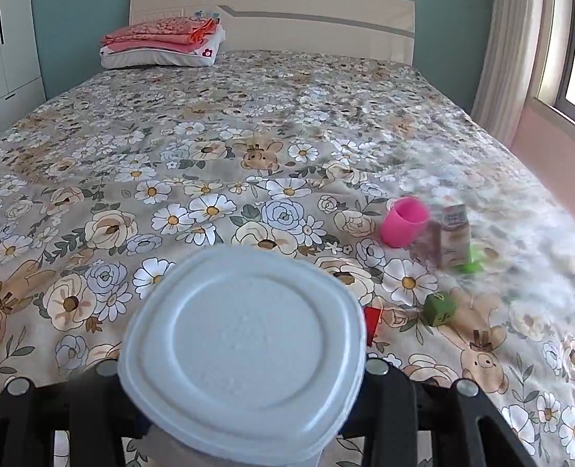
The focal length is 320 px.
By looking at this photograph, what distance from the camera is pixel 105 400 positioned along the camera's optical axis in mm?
62

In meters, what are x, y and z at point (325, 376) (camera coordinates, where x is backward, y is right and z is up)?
(-0.074, 0.010, -0.036)

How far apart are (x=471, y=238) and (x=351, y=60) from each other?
1.50 m

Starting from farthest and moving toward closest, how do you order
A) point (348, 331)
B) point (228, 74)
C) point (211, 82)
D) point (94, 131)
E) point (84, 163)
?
point (228, 74) → point (211, 82) → point (94, 131) → point (84, 163) → point (348, 331)

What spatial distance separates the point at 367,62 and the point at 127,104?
1348 millimetres

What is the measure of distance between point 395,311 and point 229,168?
39.3 cm

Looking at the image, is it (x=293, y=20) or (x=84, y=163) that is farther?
(x=293, y=20)

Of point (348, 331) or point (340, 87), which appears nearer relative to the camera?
point (348, 331)

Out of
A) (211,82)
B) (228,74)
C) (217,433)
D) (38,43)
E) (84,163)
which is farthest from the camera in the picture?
(38,43)

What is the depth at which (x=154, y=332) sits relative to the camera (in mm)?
75

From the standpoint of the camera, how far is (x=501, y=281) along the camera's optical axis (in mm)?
410

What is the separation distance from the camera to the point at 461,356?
1.024ft

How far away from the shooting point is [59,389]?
6.5cm

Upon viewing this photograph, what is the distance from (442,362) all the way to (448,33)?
6.956 ft

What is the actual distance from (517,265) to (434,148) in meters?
0.45

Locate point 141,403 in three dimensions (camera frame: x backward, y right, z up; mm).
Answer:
(-62, -34, -41)

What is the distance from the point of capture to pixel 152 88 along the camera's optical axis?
1057mm

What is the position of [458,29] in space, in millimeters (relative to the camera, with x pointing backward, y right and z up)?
(-1545, 1182, 1313)

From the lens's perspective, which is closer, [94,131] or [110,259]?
[110,259]

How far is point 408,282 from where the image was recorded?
1.354 feet

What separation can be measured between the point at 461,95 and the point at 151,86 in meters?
1.96

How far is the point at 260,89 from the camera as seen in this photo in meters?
1.05

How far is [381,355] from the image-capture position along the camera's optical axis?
315 millimetres
